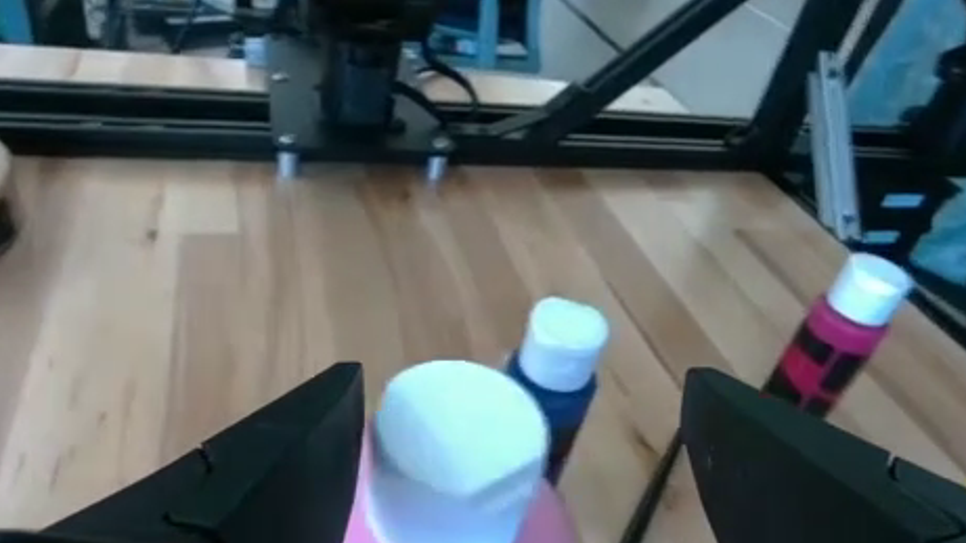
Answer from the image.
Quick sanity check: is the pink bottle near column 830, row 349 closer than 0.1 m to the end effector tips? -> nope
How far should you strafe to line up with the white cap near column 457, row 422 in m? Number only. Positive means right. -> -0.012
